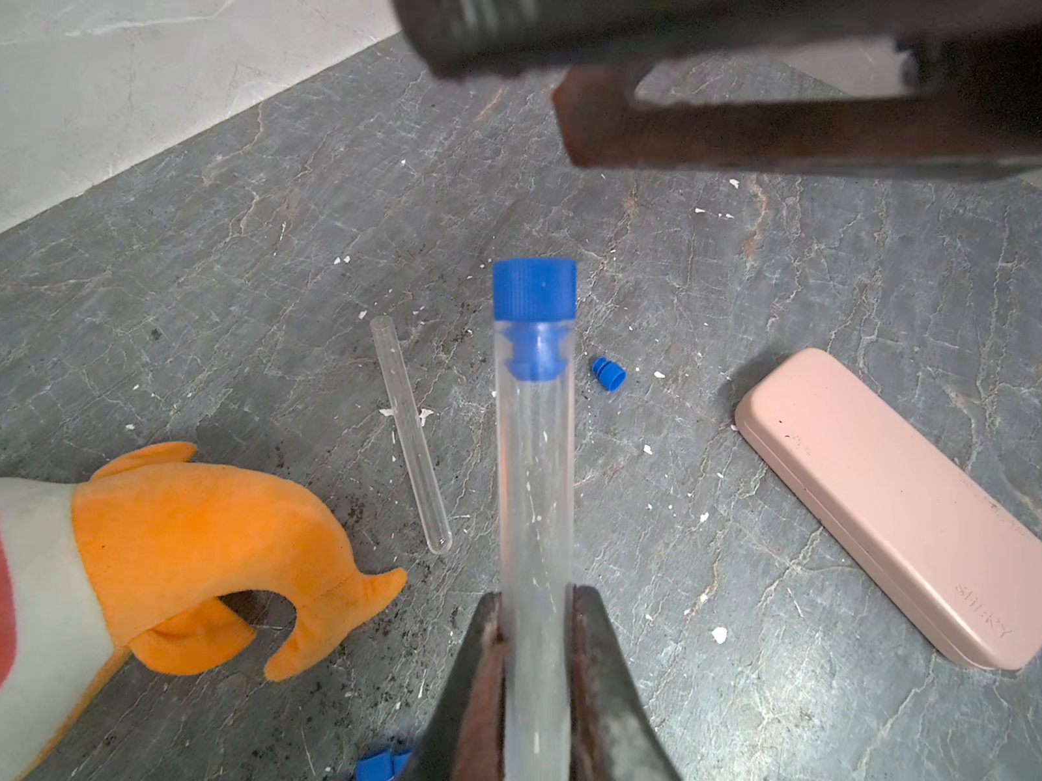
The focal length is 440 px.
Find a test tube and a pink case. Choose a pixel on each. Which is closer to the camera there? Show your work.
Test tube: pixel (417, 457), depth ≈ 26.3 cm
Pink case: pixel (968, 573), depth ≈ 21.6 cm
Compare the depths: 21.6 < 26.3
Answer: pink case
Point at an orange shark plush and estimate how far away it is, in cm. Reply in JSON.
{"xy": [65, 578], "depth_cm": 17.4}
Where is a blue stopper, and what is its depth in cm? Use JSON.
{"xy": [607, 372], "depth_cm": 28.3}
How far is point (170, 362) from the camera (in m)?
0.30
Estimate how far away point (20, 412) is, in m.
0.28
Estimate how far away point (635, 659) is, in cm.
22.4
